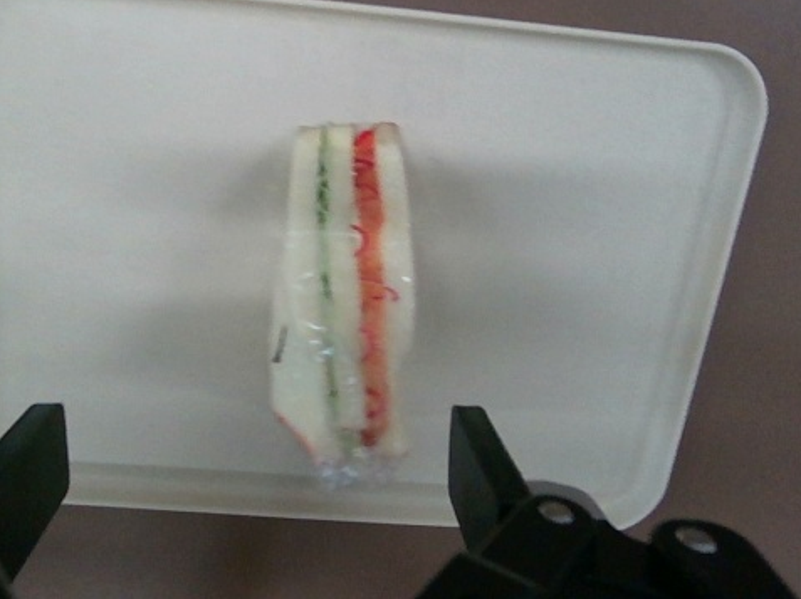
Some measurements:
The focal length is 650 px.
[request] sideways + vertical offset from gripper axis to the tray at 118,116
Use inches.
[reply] 3 inches left, then 3 inches up
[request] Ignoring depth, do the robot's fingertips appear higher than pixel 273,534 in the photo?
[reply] yes
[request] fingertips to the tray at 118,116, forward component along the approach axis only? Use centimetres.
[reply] 15 centimetres
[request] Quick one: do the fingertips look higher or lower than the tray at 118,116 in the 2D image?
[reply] lower
